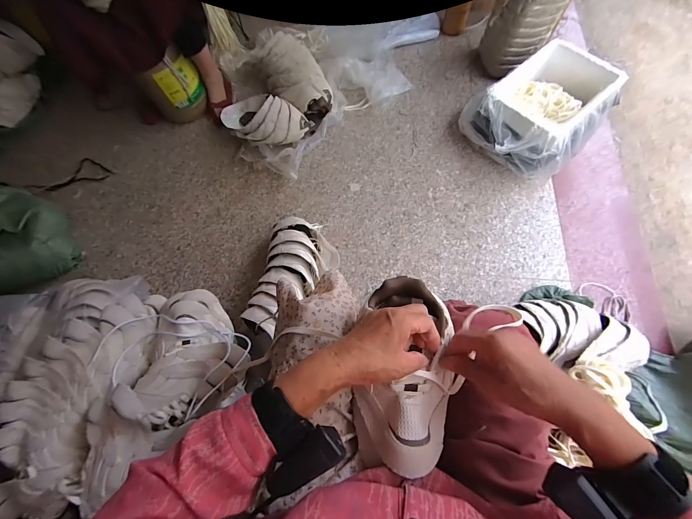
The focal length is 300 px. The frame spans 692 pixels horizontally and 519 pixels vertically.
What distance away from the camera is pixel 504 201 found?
36.47 inches

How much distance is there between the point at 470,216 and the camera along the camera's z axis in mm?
917

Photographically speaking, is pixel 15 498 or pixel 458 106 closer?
pixel 15 498

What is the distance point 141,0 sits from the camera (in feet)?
2.414

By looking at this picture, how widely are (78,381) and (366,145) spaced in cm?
98.4

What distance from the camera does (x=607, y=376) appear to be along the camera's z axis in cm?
55.5

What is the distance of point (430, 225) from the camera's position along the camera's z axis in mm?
911

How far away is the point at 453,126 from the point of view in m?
1.042

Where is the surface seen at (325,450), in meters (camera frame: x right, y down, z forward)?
(-0.018, 0.167, 0.258)

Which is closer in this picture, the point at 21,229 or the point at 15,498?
the point at 15,498

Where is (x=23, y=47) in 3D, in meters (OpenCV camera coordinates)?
(-1.260, -0.828, 1.155)

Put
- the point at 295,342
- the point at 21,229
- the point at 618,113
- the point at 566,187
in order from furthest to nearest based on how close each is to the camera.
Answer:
the point at 618,113
the point at 566,187
the point at 21,229
the point at 295,342

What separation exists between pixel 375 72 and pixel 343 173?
40.2cm

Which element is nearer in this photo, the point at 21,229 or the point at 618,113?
the point at 21,229

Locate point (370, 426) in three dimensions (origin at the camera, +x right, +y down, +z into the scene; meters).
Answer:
(0.029, 0.201, 0.356)

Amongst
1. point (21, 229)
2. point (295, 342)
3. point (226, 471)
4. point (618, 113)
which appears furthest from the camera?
point (618, 113)

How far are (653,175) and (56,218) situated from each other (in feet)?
6.097

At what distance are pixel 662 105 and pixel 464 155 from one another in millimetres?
812

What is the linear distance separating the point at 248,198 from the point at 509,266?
2.749 feet

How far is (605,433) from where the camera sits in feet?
0.800

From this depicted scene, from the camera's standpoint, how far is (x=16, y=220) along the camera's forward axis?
0.803m

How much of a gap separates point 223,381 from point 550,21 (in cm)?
136.8

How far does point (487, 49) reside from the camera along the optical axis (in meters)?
1.090
